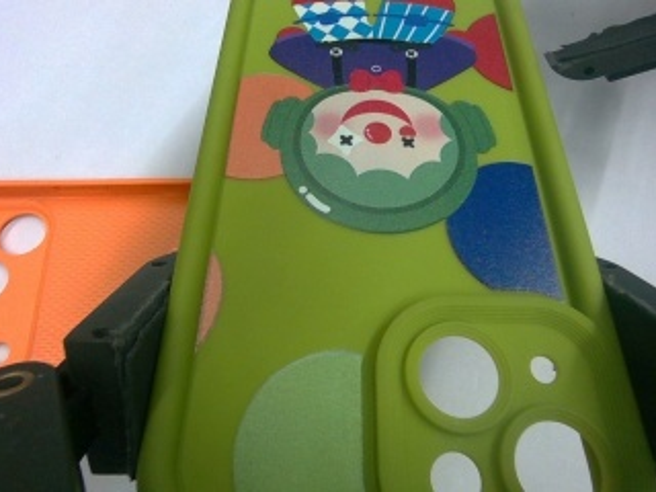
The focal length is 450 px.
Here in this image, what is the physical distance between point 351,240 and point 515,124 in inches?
1.52

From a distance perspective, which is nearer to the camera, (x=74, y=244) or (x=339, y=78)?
(x=339, y=78)

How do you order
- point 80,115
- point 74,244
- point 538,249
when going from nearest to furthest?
point 538,249
point 74,244
point 80,115

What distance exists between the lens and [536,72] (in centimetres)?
8.3

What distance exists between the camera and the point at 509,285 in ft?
0.213

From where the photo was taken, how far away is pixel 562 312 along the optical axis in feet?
0.204

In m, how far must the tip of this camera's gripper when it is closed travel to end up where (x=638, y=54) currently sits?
0.111

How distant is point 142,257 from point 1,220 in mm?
54

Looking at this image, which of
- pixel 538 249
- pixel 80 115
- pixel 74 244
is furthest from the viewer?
pixel 80 115

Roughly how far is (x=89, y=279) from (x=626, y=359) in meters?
0.156

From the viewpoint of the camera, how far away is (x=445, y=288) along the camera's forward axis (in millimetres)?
65

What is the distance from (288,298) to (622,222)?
0.170m

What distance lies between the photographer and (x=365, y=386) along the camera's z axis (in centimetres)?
6.0

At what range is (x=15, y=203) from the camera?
163mm

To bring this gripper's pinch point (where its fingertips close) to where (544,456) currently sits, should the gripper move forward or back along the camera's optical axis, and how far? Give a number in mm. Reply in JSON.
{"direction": "forward", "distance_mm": 29}

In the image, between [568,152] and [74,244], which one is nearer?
[74,244]

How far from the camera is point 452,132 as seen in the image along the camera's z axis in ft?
0.257

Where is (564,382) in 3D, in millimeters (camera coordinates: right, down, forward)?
(33, 19, 60)

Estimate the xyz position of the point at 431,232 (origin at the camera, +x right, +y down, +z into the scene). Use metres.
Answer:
(0.016, -0.002, 0.069)

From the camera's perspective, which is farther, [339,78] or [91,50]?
[91,50]

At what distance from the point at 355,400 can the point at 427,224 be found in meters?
0.029

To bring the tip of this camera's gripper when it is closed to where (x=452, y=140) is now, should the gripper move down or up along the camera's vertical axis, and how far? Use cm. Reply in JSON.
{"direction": "up", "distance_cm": 2.5}

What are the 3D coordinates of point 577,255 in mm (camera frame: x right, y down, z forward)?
(38, 1, 66)

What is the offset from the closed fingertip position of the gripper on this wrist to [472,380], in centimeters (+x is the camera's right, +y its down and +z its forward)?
(3.7, 3.9, 3.7)

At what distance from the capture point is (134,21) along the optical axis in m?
0.208

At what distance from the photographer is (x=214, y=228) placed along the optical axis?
0.231ft

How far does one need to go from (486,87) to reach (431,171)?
2.4 centimetres
